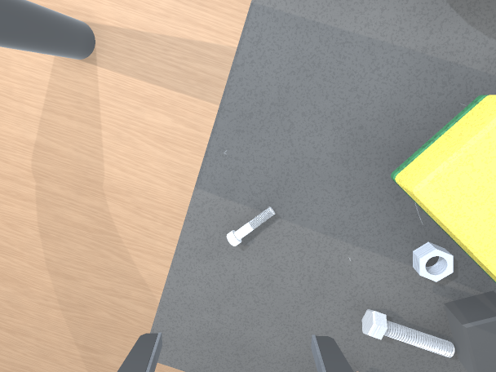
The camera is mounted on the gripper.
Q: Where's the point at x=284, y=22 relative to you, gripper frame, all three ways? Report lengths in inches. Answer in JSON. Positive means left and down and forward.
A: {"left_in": -1.0, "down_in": -4.4, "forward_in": 4.4}
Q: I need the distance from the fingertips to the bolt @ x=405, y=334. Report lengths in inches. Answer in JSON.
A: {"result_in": 6.4}
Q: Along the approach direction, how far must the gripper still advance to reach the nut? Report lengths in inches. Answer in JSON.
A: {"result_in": 4.0}
